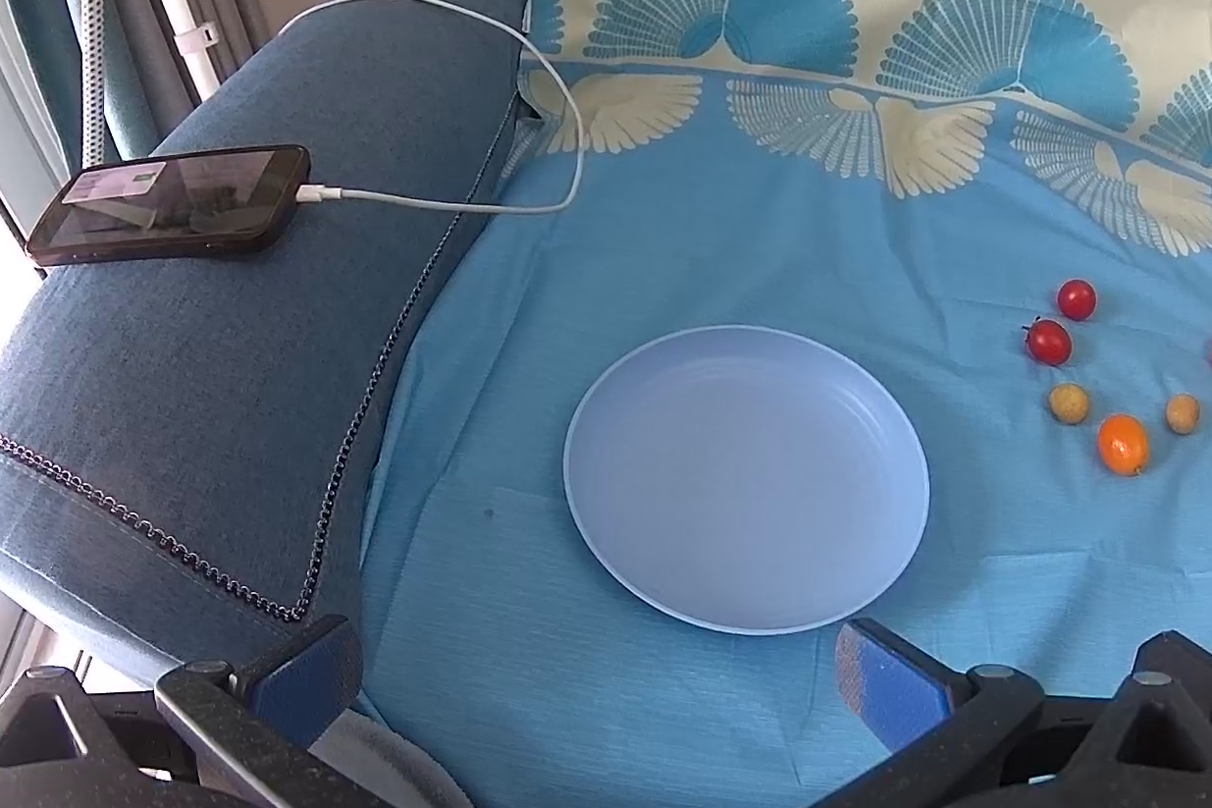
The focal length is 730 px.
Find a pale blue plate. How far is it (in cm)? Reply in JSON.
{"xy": [748, 567], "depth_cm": 35.9}
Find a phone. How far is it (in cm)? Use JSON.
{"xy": [174, 204], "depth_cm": 30.6}
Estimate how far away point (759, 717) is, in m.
0.320
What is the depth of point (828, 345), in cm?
45.1
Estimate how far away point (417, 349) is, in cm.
44.8
